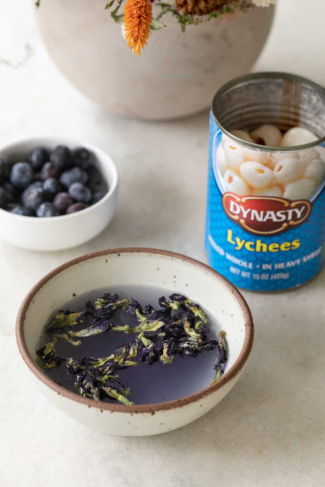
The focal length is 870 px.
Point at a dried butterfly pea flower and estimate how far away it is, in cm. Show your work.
Location: (140, 327)
Edges: (111, 330), (163, 324)
Apparent size = √((163 - 111)² + (330 - 324)²) = 52 px
Physical size ≈ 3.0 cm
Distance = focal length · physical size / apparent size = 870 · 3.0 / 52 = 50.2 cm
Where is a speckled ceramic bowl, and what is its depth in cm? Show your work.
Location: (133, 275)
Edges: (16, 326), (252, 338)
Apparent size = √((252 - 16)² + (338 - 326)²) = 236 px
Physical size ≈ 13.3 cm
Distance = focal length · physical size / apparent size = 870 · 13.3 / 236 = 49.0 cm
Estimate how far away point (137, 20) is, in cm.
44.1
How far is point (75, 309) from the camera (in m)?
0.512
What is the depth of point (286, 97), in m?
0.573
